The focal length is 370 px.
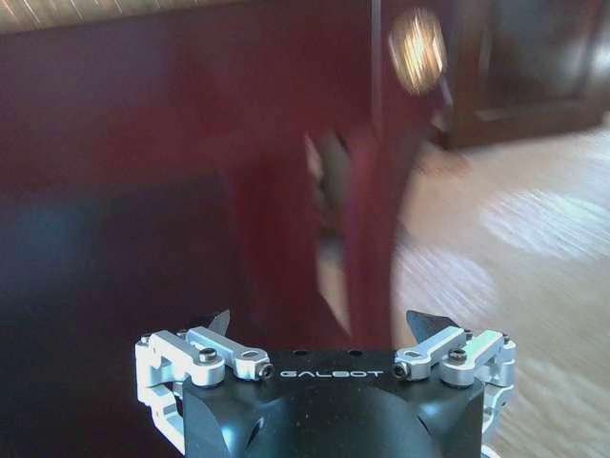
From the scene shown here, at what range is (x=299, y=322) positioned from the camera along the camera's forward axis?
0.861 metres

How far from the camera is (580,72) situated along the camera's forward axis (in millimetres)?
1614

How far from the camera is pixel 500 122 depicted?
1.635 m

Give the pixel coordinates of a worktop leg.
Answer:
(368, 191)

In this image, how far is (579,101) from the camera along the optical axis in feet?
5.446
